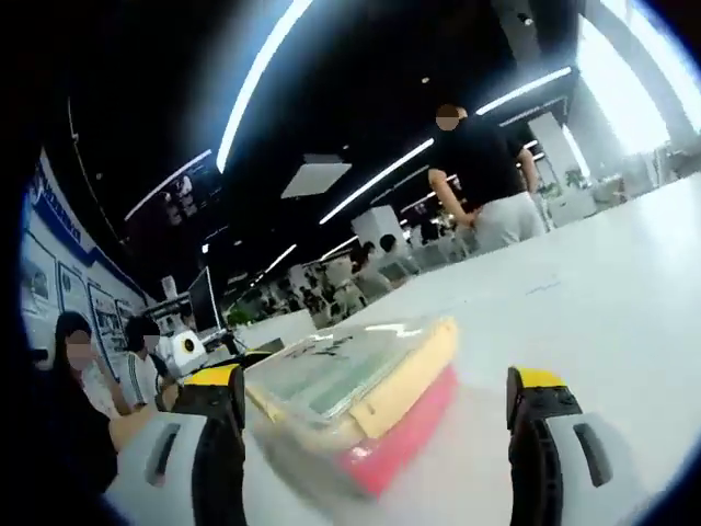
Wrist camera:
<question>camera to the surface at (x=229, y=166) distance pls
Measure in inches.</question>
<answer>100.1 inches.</answer>
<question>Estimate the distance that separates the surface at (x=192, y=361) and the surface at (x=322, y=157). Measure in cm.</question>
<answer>361.4 centimetres.</answer>
